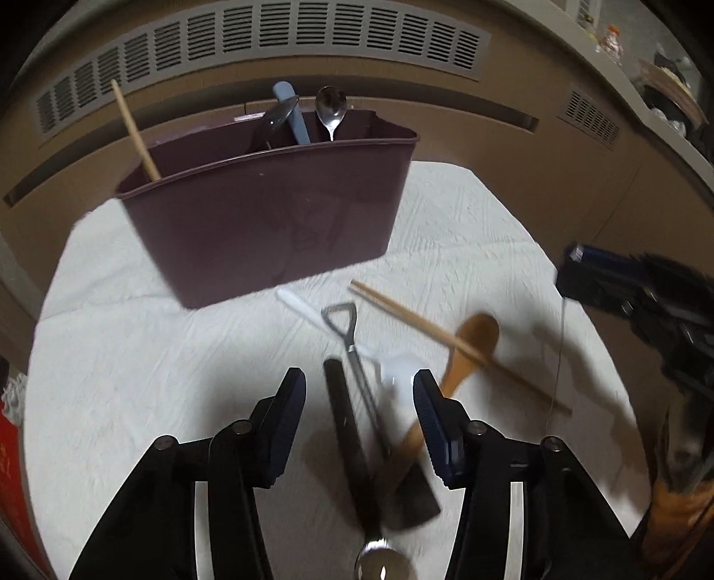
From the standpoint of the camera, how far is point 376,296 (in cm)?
19.5

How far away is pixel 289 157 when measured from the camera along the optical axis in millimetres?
134

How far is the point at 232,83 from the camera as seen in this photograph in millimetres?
204

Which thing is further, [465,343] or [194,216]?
[465,343]

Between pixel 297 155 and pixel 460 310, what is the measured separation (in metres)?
0.16

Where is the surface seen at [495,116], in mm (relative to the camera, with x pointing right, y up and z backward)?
(208, 282, -310)

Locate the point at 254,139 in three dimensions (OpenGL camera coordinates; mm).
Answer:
(-78, 121, -169)

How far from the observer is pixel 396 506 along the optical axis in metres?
0.12

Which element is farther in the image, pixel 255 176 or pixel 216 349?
pixel 216 349

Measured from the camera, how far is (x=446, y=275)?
21.8cm

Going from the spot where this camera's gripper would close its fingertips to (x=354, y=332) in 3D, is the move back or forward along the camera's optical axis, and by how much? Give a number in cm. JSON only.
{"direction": "forward", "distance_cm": 4.9}

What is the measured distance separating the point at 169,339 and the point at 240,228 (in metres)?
0.09

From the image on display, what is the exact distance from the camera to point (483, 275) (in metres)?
0.22

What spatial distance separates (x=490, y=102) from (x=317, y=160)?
0.33 metres

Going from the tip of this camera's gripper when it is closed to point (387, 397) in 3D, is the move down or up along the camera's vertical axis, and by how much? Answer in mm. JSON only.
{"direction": "down", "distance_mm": 22}

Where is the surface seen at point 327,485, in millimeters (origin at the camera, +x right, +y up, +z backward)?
(-17, -98, -122)

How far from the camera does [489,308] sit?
204mm

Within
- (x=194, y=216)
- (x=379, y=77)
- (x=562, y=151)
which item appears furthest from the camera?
(x=562, y=151)

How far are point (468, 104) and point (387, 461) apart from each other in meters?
0.42

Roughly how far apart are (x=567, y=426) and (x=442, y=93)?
1.293ft

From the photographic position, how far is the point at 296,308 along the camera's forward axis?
0.605 feet

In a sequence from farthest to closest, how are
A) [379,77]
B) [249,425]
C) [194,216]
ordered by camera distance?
[379,77]
[194,216]
[249,425]

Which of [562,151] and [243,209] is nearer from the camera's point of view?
[243,209]

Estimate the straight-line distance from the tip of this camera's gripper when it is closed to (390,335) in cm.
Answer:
5.6

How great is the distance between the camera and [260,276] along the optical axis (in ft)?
0.60

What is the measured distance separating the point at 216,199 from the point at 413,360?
155 mm

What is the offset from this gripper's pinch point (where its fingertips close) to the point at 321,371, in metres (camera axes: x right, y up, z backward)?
(-0.022, -0.008, -0.030)
